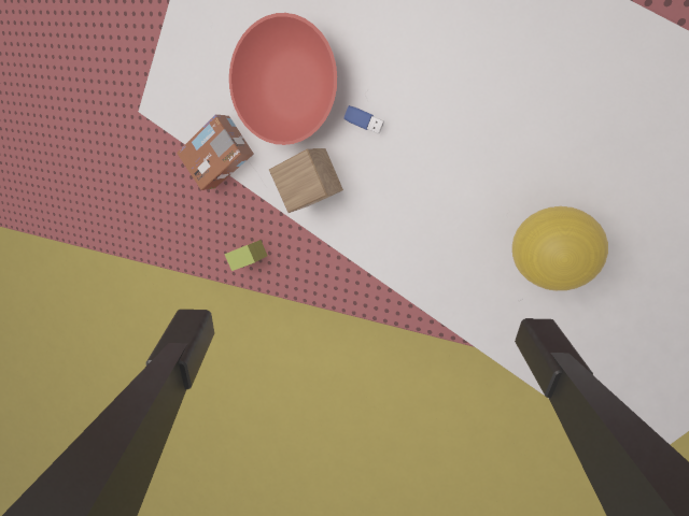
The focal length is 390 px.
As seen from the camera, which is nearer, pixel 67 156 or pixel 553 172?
pixel 553 172

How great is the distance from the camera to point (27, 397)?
1.903m

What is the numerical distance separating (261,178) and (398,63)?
0.588 feet

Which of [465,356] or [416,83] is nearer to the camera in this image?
[416,83]

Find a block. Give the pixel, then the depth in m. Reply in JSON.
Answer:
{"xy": [306, 178], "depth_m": 0.355}

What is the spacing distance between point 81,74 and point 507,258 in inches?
20.61

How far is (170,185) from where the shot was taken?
466mm

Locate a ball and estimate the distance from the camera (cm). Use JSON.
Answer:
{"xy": [560, 248], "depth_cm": 28.0}

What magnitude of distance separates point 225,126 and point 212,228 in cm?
12.3

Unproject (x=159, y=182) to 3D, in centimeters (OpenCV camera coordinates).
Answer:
(-22.1, -9.1, 47.0)

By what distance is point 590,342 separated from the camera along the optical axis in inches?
13.85

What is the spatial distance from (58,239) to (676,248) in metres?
0.715

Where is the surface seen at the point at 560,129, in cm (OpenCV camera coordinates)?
(17.4, -10.4, 31.7)

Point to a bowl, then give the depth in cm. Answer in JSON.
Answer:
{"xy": [282, 79], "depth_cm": 38.0}

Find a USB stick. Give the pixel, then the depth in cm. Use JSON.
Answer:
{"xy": [363, 119], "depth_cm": 35.9}

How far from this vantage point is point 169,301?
141.0 cm

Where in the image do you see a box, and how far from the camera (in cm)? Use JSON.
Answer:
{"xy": [214, 152], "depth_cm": 40.3}

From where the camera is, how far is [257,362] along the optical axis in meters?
1.345

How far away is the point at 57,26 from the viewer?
18.14 inches

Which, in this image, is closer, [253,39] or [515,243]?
[515,243]

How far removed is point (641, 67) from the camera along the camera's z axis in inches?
11.39

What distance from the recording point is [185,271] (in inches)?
19.42
